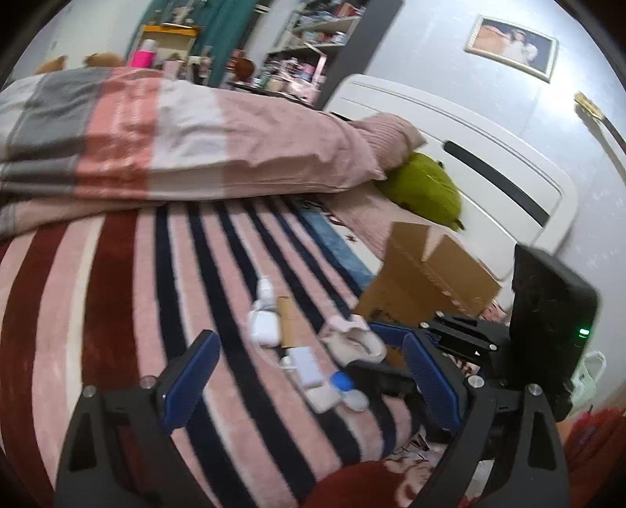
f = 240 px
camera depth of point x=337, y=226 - 65.6 centimeters
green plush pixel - x=423, y=192
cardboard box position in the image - x=427, y=285
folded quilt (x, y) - x=176, y=145
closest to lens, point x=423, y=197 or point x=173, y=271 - point x=173, y=271
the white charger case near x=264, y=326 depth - 29.7 centimeters
